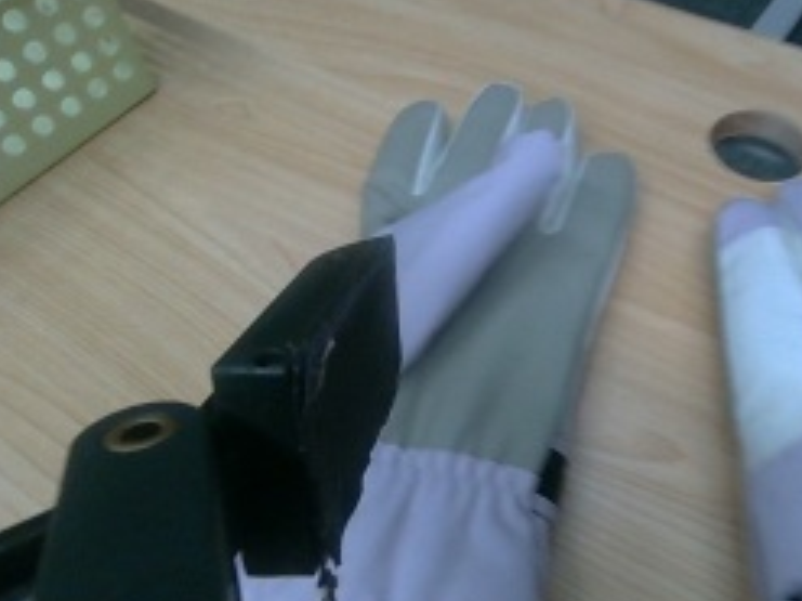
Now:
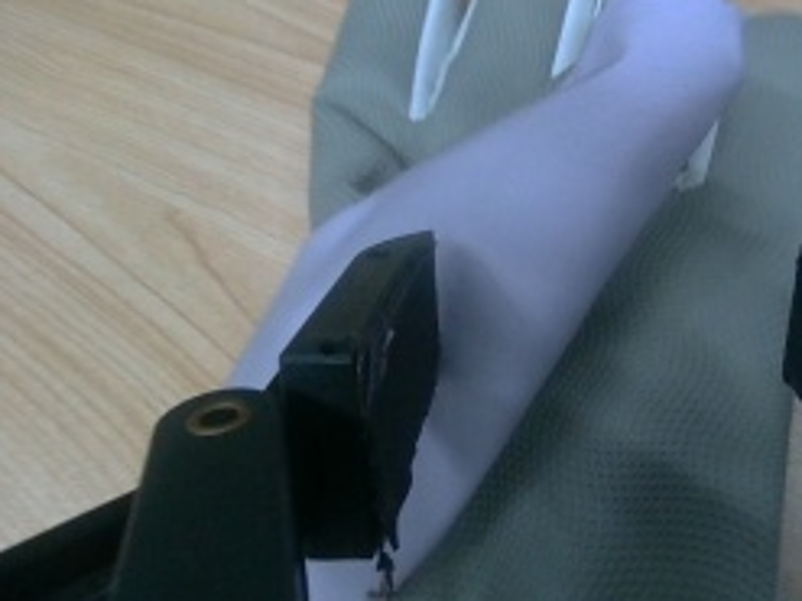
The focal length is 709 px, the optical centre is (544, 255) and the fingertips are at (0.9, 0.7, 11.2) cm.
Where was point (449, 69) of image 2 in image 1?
[436, 172]
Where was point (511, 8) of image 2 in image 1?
[471, 143]
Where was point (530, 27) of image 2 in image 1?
[479, 153]
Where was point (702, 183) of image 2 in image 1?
[558, 232]
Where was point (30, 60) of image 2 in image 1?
[197, 160]
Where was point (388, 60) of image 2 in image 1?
[403, 166]
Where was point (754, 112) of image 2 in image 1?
[587, 198]
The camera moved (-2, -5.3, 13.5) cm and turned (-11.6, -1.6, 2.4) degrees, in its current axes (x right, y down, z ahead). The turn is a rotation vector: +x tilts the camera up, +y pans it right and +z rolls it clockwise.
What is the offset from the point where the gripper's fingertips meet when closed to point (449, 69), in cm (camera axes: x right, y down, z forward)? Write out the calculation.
In image 1: (436, 172)
Lens distortion: small
Corrected for the turn = (436, 172) rotated by (11.6, 1.6, -2.4) degrees = (445, 26)
Shift in y = 26 - 69 = -43 px
Pixels from centre = 26 - 255 = -229 px
Depth = (focal length * move down - pixels from centre * move ahead) / shift = (709 * (-5.3) - (-229) * 13.5) / (-43) = (-3757.7 - (-3091.5)) / (-43) = -666.2 / (-43) = 15.5 cm
Right of the camera = (x - centre x) * depth / focal length = (449 - 544) * 15.5 / 709 = -2.1 cm
Down from the camera = (y - centre y) * depth / focal length = (69 - 255) * 15.5 / 709 = -4.1 cm
From the fingertips = (right, down, depth) - fingertips = (-2.1, -4.1, 15.5) - (0.9, 0.7, 11.2) = (-3.0, -4.8, 4.3) cm
Would the fingertips close on that exact spot? no
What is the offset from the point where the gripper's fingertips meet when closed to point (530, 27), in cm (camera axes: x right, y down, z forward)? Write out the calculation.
In image 1: (479, 153)
Lens distortion: small
Corrected for the turn = (479, 153) rotated by (11.6, 1.6, -2.4) degrees = (489, 3)
Shift in x = 489 - 530 = -41 px
Pixels from centre = 489 - 544 = -55 px
Depth = (focal length * move right - pixels from centre * move ahead) / shift = (709 * (-2) - (-55) * 13.5) / (-41) = (-1418 - (-742.5)) / (-41) = -675.5 / (-41) = 16.5 cm
Right of the camera = (x - centre x) * depth / focal length = (530 - 544) * 16.5 / 709 = -0.3 cm
Down from the camera = (y - centre y) * depth / focal length = (27 - 255) * 16.5 / 709 = -5.3 cm
From the fingertips = (right, down, depth) - fingertips = (-0.3, -5.3, 16.5) - (0.9, 0.7, 11.2) = (-1.2, -6.0, 5.3) cm
Would the fingertips close on that exact spot? no
